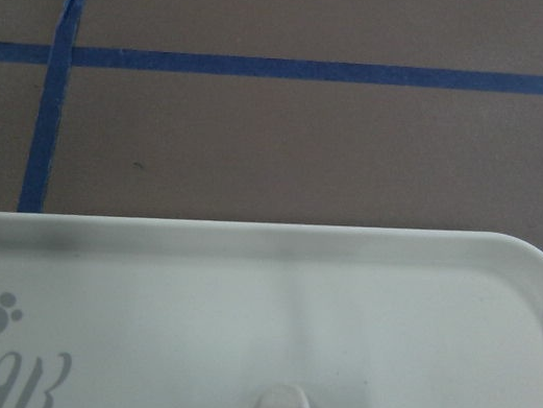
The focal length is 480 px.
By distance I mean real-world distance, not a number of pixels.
How far is pixel (x=24, y=391) located from pixel (x=50, y=206)? No need to be exact. Say it as you would aloud.
Three inches
ok so pixel (x=24, y=391) and pixel (x=346, y=101), which one is further away from the camera in this shot
Pixel (x=346, y=101)
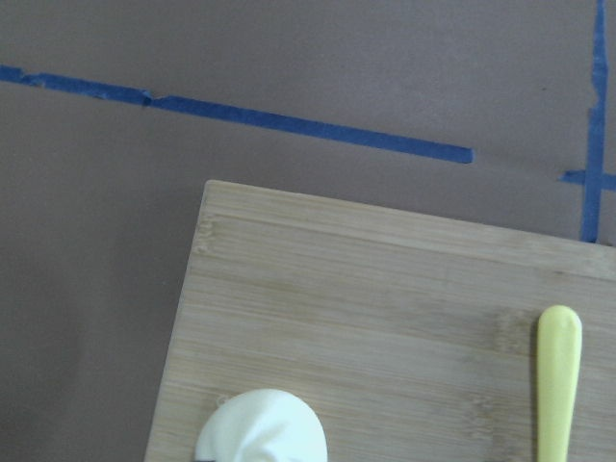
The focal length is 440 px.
How far is pixel (x=541, y=64) located from pixel (x=405, y=160)? No need to be exact. Say it as you would aloud.
Four inches
ok so pixel (x=539, y=415) and pixel (x=226, y=34), which one is further away from the camera in this shot
Pixel (x=226, y=34)
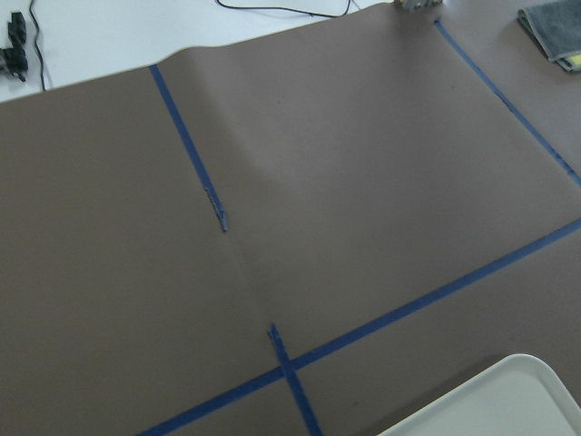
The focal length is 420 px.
How far is pixel (x=200, y=405) located from pixel (x=322, y=232)? No need to be exact. Say it as you would aloud.
Six inches
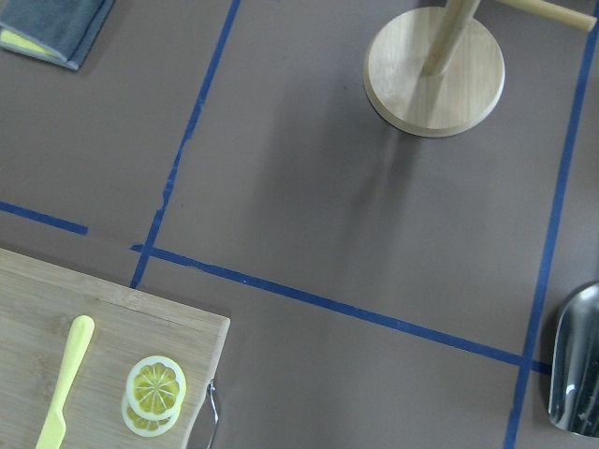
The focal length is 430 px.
How far is pixel (x=461, y=396) located from pixel (x=234, y=365)? No need to be exact. Say it as you would aloud.
Nine inches
